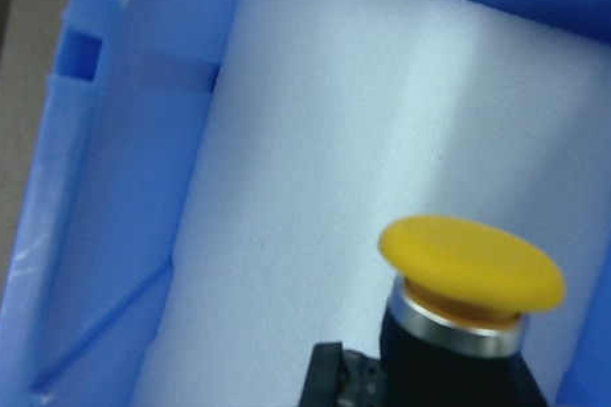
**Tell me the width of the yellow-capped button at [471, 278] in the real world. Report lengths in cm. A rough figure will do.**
4 cm

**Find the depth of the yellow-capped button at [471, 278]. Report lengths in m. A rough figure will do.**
0.13 m

